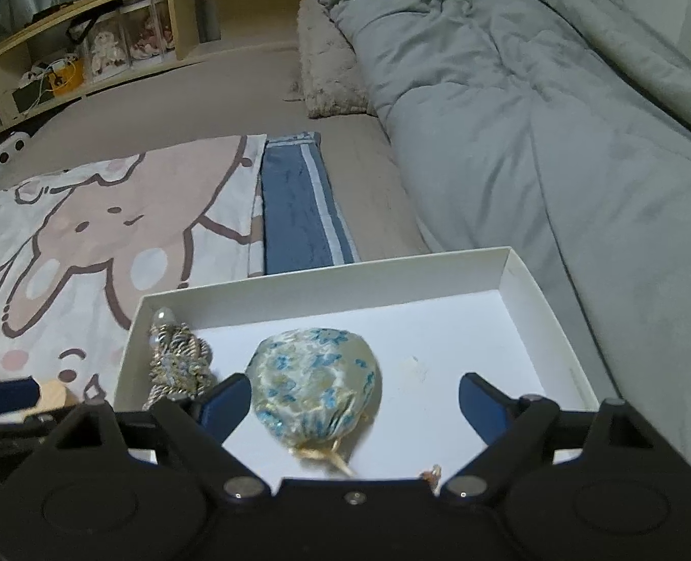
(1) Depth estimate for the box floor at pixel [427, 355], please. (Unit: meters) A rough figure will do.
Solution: 0.29 meters
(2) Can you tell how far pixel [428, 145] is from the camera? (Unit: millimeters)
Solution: 417 millimeters
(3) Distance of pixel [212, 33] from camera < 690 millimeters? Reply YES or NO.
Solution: NO
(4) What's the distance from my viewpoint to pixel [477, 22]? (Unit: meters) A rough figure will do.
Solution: 0.50 meters
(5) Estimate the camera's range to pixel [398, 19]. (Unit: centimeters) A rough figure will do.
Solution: 52 centimeters
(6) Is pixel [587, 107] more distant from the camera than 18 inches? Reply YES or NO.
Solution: NO
